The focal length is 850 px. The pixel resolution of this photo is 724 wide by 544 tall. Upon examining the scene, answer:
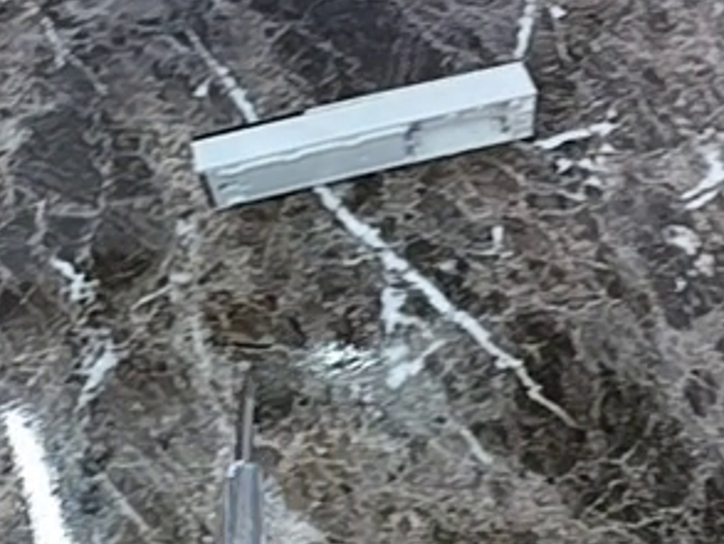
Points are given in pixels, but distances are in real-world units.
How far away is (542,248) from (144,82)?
21.6cm

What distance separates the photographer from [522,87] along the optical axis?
36.0cm

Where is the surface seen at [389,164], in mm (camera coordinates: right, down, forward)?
(12, -47, 374)

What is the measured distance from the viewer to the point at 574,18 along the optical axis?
419 millimetres

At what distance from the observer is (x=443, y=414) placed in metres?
0.321

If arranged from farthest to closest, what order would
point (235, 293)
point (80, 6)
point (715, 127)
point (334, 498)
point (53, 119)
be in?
1. point (80, 6)
2. point (53, 119)
3. point (715, 127)
4. point (235, 293)
5. point (334, 498)

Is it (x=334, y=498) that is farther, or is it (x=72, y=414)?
(x=72, y=414)

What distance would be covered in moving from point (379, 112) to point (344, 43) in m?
0.079

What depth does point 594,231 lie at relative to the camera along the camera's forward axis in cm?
35.7

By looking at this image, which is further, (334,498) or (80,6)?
(80,6)

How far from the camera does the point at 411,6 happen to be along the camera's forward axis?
1.411ft

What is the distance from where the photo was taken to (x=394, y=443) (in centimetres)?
31.7

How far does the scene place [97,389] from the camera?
0.334 meters

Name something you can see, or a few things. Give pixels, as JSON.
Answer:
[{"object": "clear-handled screwdriver", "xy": [243, 532]}]

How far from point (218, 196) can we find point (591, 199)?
164mm

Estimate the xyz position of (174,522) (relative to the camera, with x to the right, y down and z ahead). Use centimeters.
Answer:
(-6.9, 9.5, 30.5)

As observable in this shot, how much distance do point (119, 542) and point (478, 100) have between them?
23.3 centimetres

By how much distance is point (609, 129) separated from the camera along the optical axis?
383 millimetres
